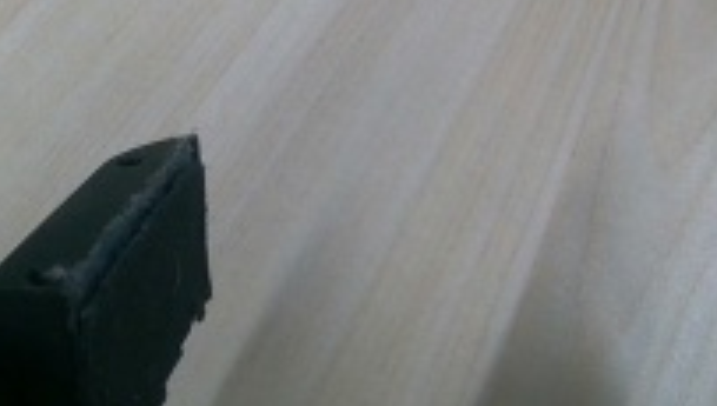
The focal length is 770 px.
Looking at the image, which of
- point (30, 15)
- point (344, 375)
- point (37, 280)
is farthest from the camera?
point (30, 15)

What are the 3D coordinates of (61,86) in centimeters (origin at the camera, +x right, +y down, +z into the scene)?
(-5.3, -2.1, 14.0)

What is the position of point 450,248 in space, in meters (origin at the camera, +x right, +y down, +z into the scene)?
(0.016, 0.008, 0.132)

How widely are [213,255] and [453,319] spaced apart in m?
0.041

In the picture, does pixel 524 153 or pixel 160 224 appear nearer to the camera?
pixel 160 224

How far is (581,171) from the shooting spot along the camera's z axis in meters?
0.138

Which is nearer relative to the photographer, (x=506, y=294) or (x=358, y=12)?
(x=506, y=294)

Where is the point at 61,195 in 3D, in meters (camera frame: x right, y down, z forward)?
(-0.050, -0.001, 0.133)

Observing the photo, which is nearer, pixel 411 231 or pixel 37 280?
pixel 37 280

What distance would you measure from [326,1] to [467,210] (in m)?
0.051

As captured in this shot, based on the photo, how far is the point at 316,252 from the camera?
13.1cm

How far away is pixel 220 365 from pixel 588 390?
58mm

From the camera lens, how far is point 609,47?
14.8 centimetres

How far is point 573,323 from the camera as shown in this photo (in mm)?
128

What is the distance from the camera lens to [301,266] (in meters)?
0.130

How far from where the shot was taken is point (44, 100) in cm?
13.9

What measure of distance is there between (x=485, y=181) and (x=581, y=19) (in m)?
0.043

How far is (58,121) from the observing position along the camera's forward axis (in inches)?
5.43

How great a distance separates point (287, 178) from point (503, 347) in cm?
4.6

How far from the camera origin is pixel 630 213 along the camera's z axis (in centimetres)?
13.5

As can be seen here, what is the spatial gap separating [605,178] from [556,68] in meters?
0.024

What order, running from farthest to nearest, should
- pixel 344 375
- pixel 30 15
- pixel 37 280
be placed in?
pixel 30 15, pixel 344 375, pixel 37 280

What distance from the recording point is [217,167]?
136 mm
